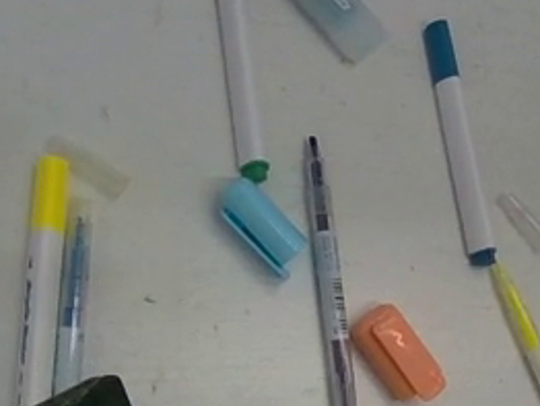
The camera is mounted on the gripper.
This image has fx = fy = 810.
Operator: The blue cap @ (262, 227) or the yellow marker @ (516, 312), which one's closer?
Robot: The blue cap
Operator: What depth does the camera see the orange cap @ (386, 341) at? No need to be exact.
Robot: 0.35 m
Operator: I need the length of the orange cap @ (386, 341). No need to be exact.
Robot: 0.05 m
